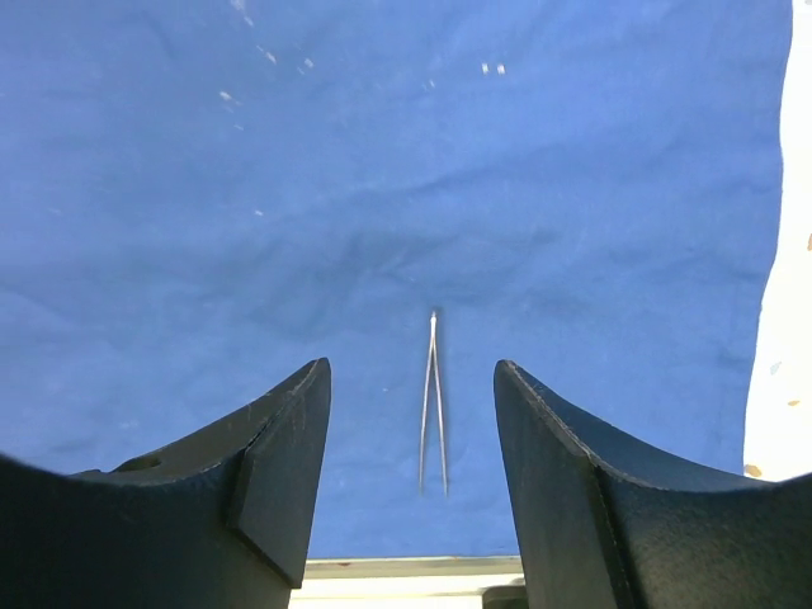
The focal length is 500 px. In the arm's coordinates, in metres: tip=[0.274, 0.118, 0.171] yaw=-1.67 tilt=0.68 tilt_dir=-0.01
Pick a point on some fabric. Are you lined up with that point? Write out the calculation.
Fabric: at (249, 189)
Going straight down, the gripper lands at: (431, 291)
Gap right in the image: about -0.105 m
Gap up in the image: about 0.059 m
Image right, in the arm's axes = (cos(yaw), sin(yaw)) = (cos(-1.67), sin(-1.67)) = (-0.099, -0.995)
Image up, in the arm's axes = (-sin(yaw), cos(yaw)) = (0.995, -0.099)
Move = gap right * image right + gap up * image up = -0.105 * (-0.099, -0.995) + 0.059 * (0.995, -0.099) = (0.069, 0.099) m
New position = tip + move = (0.274, 0.118) + (0.069, 0.099) = (0.343, 0.217) m
Length of the move = sqrt(0.069^2 + 0.099^2) = 0.121 m
Lined up (within 0.02 m)? 0.121 >= 0.02, so no
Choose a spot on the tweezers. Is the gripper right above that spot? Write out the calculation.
Tweezers: at (433, 367)
Going straight down, the gripper lands at: (431, 291)
Gap right in the image: about 0.001 m
Gap up in the image: about -0.048 m
Image right, in the arm's axes = (cos(yaw), sin(yaw)) = (cos(-1.67), sin(-1.67)) = (-0.099, -0.995)
Image up, in the arm's axes = (-sin(yaw), cos(yaw)) = (0.995, -0.099)
Move = gap right * image right + gap up * image up = 0.001 * (-0.099, -0.995) + (-0.048) * (0.995, -0.099) = (-0.048, 0.004) m
New position = tip + move = (0.274, 0.118) + (-0.048, 0.004) = (0.226, 0.122) m
Length of the move = sqrt((-0.048)^2 + 0.004^2) = 0.048 m
Lined up (within 0.02 m)? 0.048 >= 0.02, so no
